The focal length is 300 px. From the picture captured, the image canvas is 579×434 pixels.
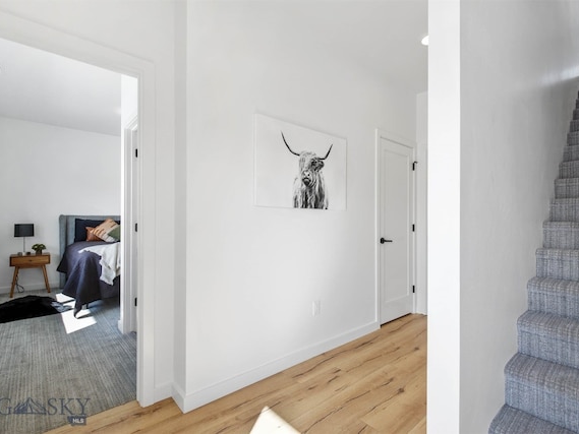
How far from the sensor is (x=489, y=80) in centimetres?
119

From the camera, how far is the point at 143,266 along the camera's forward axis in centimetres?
184

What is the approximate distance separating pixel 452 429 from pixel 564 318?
35.9 inches

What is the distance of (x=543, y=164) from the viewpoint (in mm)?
1783

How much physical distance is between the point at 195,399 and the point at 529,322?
6.13 feet

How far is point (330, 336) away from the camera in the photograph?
2.65 meters

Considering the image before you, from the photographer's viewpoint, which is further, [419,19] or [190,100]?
[419,19]

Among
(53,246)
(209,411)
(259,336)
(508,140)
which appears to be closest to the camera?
(508,140)

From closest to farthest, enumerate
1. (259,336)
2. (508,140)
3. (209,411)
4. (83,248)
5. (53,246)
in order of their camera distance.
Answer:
(508,140) < (209,411) < (259,336) < (83,248) < (53,246)

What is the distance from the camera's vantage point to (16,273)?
4435mm

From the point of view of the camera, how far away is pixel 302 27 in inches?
93.0

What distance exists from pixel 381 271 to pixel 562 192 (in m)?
1.68

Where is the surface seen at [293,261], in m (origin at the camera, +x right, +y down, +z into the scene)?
(0.03, 0.36, 2.38)

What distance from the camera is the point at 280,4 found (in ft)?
6.94

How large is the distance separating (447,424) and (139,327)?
5.58ft

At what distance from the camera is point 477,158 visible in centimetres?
109

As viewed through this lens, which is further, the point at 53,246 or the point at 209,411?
the point at 53,246

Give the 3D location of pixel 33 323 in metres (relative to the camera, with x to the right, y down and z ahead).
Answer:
(-2.75, 1.15, 3.20)

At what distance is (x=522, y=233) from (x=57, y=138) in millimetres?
6430

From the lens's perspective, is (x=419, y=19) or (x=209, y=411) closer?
(x=209, y=411)

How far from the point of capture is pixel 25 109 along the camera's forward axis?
4.30 meters

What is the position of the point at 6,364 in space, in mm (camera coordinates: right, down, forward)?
(-2188, 1143, 2312)

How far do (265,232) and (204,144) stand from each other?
75cm
